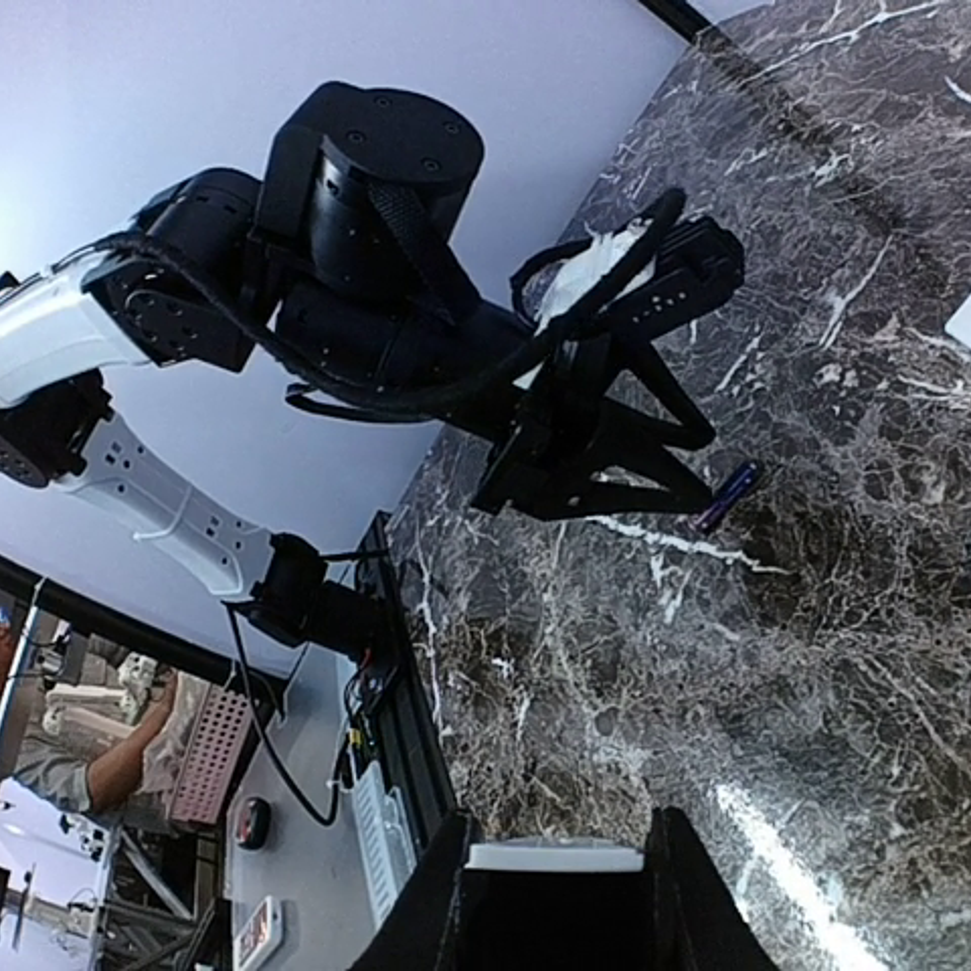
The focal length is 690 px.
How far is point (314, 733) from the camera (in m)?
0.685
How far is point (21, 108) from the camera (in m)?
0.518
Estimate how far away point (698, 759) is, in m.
0.274
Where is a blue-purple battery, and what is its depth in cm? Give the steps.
Location: (747, 476)
Edges: (697, 529), (758, 464)
Size in pixels = √((758 - 697)² + (529 - 464)²) = 89 px
Real size ≈ 4.5 cm
Distance from the camera = focal length · real size / size in pixels = 690 · 4.5 / 89 = 34.9 cm
